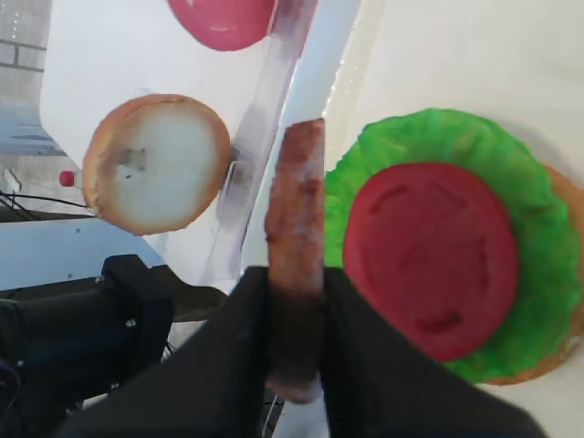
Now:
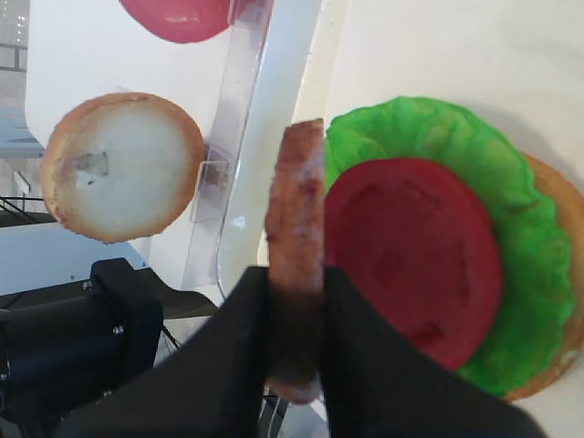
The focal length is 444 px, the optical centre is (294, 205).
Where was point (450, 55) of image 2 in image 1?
[473, 74]
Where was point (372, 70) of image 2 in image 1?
[399, 84]
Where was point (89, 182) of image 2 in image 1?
[127, 176]
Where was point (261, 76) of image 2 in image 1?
[295, 84]
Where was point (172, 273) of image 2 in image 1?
[188, 269]
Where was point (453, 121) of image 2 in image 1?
[479, 132]
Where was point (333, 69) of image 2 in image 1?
[362, 82]
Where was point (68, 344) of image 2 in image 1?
[83, 334]
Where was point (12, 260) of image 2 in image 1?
[12, 255]
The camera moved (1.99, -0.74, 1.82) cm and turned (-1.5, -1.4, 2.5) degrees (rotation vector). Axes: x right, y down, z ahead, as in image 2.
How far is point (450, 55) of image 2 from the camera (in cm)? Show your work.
Match in image 1: (473, 74)
Lens distortion: small
With the camera's turn undone = (473, 74) rotated by (1.5, 1.4, -2.5) degrees = (481, 52)
Disparity in x = 481 - 450 = 31 px
Pixels from centre = 481 - 294 = 187 px
Depth = (focal length · move right - pixels from centre · move ahead) / disparity = (444 · 1.99 - 187 · 1.82) / 31 = (883.56 - 340.34) / 31 = 543.22 / 31 = 17.5 cm
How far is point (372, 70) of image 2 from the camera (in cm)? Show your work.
Match in image 1: (399, 84)
Lens distortion: small
With the camera's turn undone = (399, 84) rotated by (1.5, 1.4, -2.5) degrees = (406, 66)
Disparity in x = 406 - 372 = 34 px
Pixels from centre = 406 - 294 = 112 px
Depth = (focal length · move right - pixels from centre · move ahead) / disparity = (444 · 1.99 - 112 · 1.82) / 34 = (883.56 - 203.84) / 34 = 679.72 / 34 = 20.0 cm
